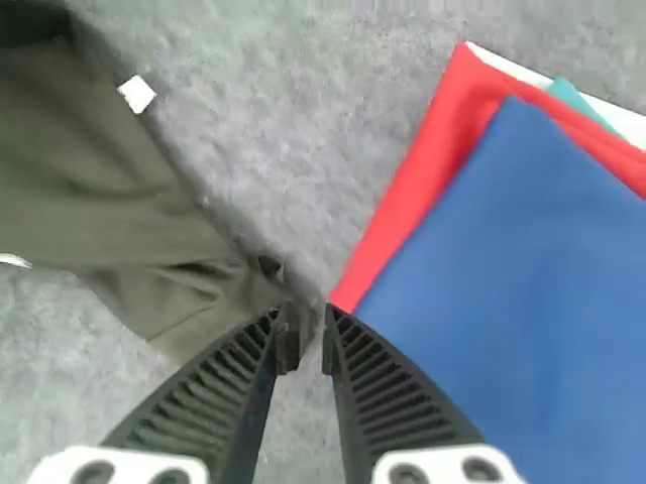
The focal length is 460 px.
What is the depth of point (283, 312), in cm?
12.7
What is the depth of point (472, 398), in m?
0.201
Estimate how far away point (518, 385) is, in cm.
20.2
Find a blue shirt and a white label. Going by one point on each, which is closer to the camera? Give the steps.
Blue shirt: pixel (525, 282), depth ≈ 19.8 cm
White label: pixel (136, 95), depth ≈ 24.6 cm
Depths: 19.8 < 24.6
Answer: blue shirt
